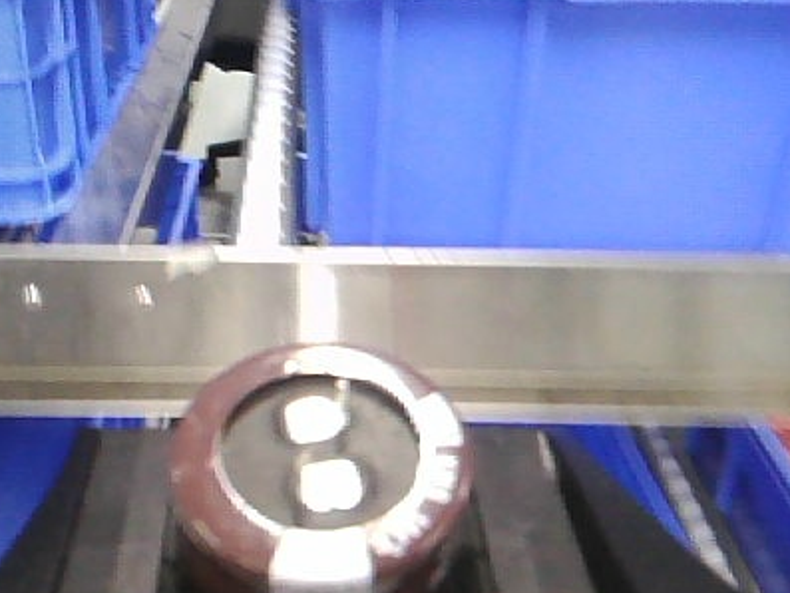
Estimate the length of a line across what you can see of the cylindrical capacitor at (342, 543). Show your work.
True size ~ 2.5 cm
Edge pixels: (182, 543), (452, 543)
Apparent size = 452 - 182 = 270 px
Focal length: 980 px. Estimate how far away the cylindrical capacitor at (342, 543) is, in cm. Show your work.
Depth = focal length * true size / apparent size = 980 * 2.5 / 270 = 9.1 cm
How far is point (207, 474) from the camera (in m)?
0.094
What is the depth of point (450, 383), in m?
0.517
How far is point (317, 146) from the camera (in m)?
0.499
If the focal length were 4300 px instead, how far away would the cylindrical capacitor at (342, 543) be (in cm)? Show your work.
Depth = focal length * true size / apparent size = 4300 * 2.5 / 270 = 39.8 cm
